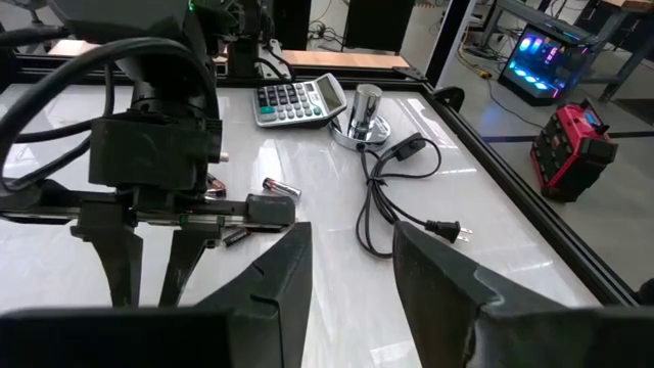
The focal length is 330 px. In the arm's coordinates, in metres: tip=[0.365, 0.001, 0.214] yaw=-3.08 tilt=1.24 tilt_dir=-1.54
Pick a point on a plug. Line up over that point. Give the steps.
Plug: at (448, 230)
Where the gripper would land: below the picture
Gap right in the picture ≈ 0.152 m
Gap up in the picture ≈ 0.190 m
Picture right, in the arm's axes = (cos(yaw), sin(yaw)) = (cos(-3.08), sin(-3.08)) = (-0.998, -0.062)
Picture up, in the arm's axes = (-sin(yaw), cos(yaw)) = (0.062, -0.998)
Move = gap right × picture right + gap up × picture up = 0.152 × (-0.998, -0.062) + 0.190 × (0.062, -0.998) = (-0.140, -0.199) m
Target = tip + move = (0.365, 0.001) + (-0.140, -0.199) = (0.225, -0.198) m
Distance to move = √((-0.140)² + (-0.199)²) = 0.243 m
Lined up before the move (within 0.02 m)? 0.243 ≥ 0.02, so no
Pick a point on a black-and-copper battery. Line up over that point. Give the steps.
Black-and-copper battery: at (273, 185)
Where the gripper would land: below the picture
Gap right in the picture ≈ -0.055 m
Gap up in the picture ≈ 0.245 m
Picture right, in the arm's axes = (cos(yaw), sin(yaw)) = (cos(-3.08), sin(-3.08)) = (-0.998, -0.062)
Picture up, in the arm's axes = (-sin(yaw), cos(yaw)) = (0.062, -0.998)
Move = gap right × picture right + gap up × picture up = -0.055 × (-0.998, -0.062) + 0.245 × (0.062, -0.998) = (0.070, -0.241) m
Target = tip + move = (0.365, 0.001) + (0.070, -0.241) = (0.435, -0.240) m
Distance to move = √(0.070² + (-0.241)²) = 0.251 m
Lined up before the move (within 0.02 m)? 0.251 ≥ 0.02, so no
